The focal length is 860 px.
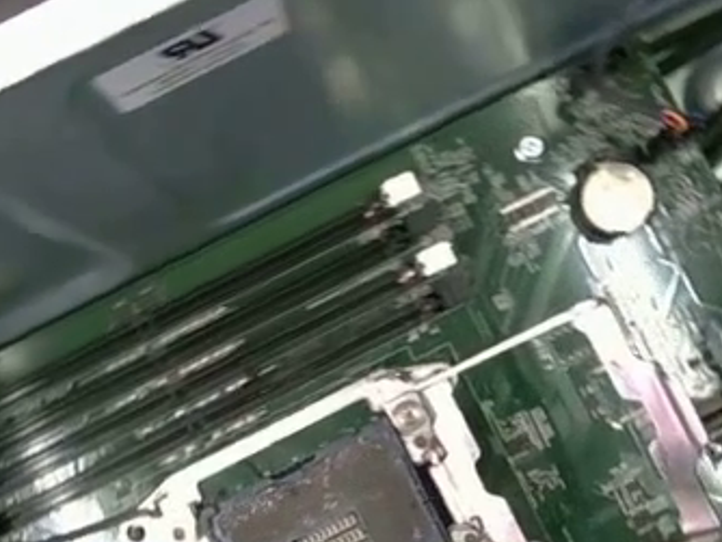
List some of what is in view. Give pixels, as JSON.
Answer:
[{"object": "empty socket", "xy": [312, 538]}]

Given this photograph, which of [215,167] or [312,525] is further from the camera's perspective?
[312,525]

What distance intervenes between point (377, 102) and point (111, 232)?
68mm

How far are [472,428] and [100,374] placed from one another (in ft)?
0.342

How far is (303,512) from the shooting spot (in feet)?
0.756

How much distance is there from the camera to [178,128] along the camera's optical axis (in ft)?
0.522

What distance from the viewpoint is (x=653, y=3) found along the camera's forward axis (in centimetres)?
23.8

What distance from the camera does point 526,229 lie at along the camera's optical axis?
0.243m

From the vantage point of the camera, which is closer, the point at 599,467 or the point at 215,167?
the point at 215,167

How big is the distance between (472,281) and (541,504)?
0.065m

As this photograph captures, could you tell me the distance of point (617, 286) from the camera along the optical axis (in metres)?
0.241

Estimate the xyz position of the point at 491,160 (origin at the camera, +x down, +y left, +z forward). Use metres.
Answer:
(-0.031, -0.037, 0.246)

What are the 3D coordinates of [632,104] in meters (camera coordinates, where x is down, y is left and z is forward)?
(-0.047, -0.077, 0.247)

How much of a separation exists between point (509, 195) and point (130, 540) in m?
0.143

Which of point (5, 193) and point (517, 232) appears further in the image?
point (517, 232)

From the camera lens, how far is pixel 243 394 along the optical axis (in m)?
0.235

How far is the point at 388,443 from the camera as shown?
0.760ft

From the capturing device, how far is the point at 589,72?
0.248 meters
